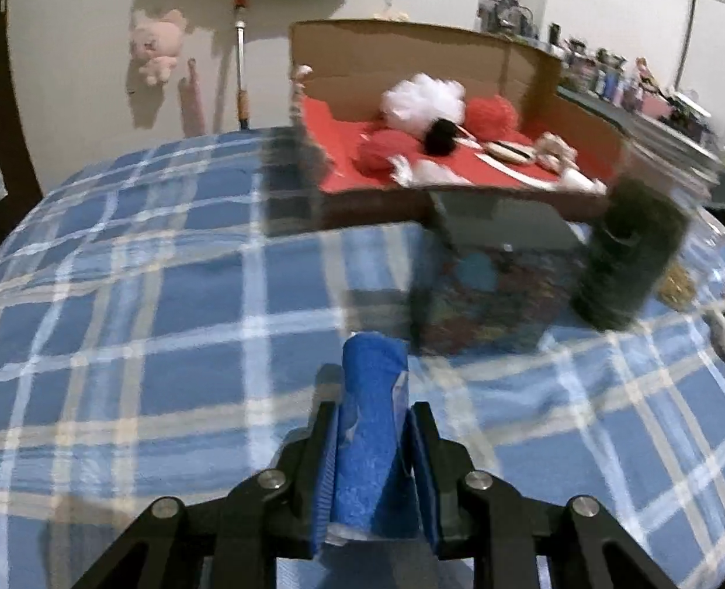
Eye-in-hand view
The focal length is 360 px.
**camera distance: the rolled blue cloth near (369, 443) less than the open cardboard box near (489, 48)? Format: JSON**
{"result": true}

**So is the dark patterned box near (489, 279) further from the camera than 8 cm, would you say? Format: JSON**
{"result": true}

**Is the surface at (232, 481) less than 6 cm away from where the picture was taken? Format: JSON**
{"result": false}

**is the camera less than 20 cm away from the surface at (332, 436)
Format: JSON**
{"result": true}

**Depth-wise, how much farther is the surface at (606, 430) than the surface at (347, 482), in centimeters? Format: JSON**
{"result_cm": 4.1}

